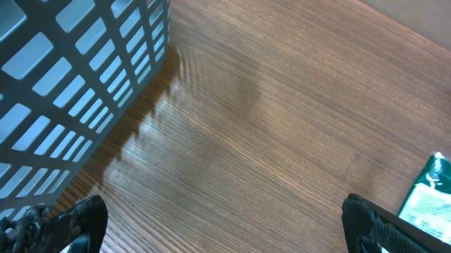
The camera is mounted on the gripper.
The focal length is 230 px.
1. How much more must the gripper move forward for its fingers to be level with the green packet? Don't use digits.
Sixteen centimetres
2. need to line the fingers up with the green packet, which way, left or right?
Right
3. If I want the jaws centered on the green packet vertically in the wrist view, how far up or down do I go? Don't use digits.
Down: seventeen centimetres
